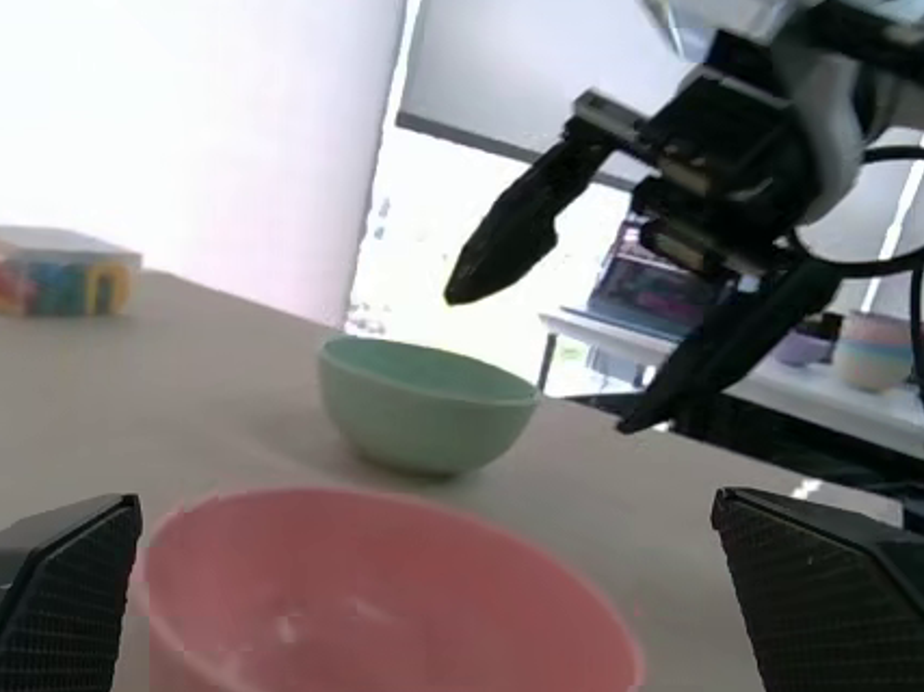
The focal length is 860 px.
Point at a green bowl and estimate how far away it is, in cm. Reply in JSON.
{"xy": [427, 403], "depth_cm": 43.4}
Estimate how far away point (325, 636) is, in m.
0.288
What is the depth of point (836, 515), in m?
0.085
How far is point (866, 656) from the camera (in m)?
0.074
